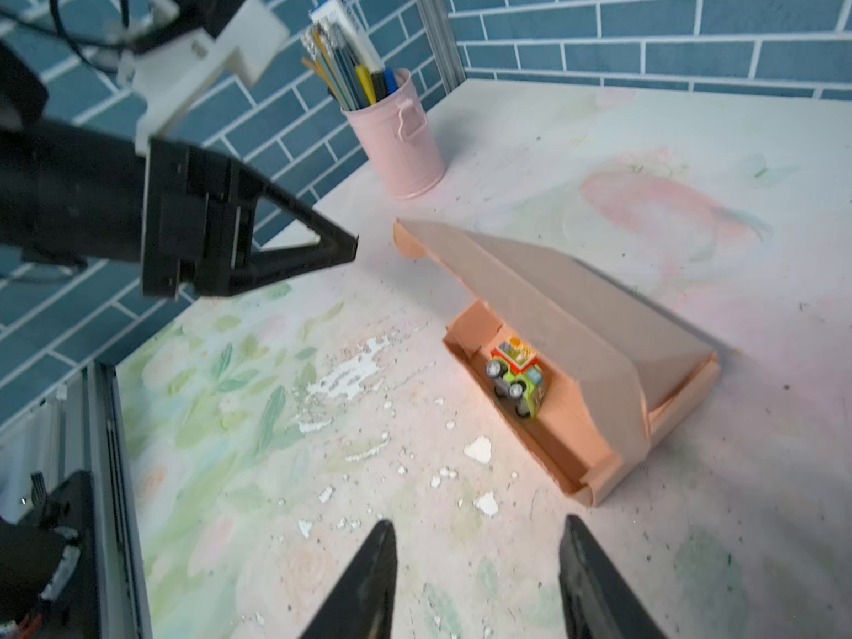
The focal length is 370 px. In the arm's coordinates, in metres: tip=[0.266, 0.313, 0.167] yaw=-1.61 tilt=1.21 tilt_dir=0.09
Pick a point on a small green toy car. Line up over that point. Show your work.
Small green toy car: pixel (518, 378)
Spot straight below the gripper: (561, 612)
Offset right in the image ≈ -0.005 m
Offset up in the image ≈ 0.126 m
Image right, in the arm's axes = (cos(yaw), sin(yaw)) = (cos(-1.61), sin(-1.61)) = (-0.039, -0.999)
Image up, in the arm's axes = (-sin(yaw), cos(yaw)) = (0.999, -0.039)
Move = offset right · image right + offset up · image up = -0.005 · (-0.039, -0.999) + 0.126 · (0.999, -0.039) = (0.126, 0.000) m
New position = tip + move = (0.266, 0.313) + (0.126, 0.000) = (0.392, 0.313) m
Distance to move = √(0.126² + 0.000²) = 0.126 m
Lined up before the move (within 0.02 m)? 0.126 ≥ 0.02, so no
